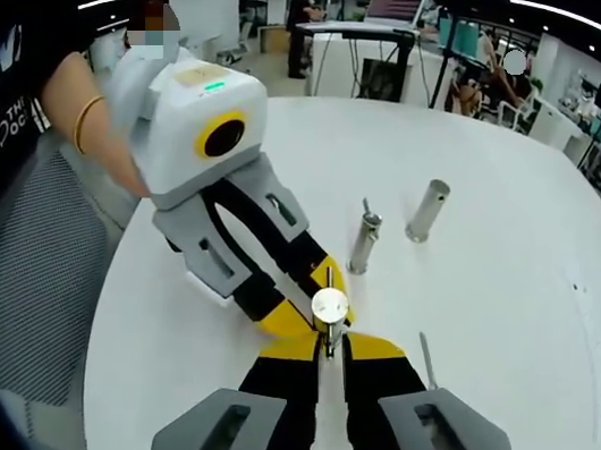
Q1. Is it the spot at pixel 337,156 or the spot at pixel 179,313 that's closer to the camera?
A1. The spot at pixel 179,313.

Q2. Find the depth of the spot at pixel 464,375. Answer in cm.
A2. Roughly 12.9 cm.

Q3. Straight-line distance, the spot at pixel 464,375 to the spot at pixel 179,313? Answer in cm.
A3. Roughly 24.1 cm.

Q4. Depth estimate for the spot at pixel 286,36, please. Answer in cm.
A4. Roughly 342.4 cm.

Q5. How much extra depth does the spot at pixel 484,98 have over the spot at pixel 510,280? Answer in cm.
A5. Roughly 124.4 cm.

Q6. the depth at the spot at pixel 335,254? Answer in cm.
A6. Roughly 21.2 cm.

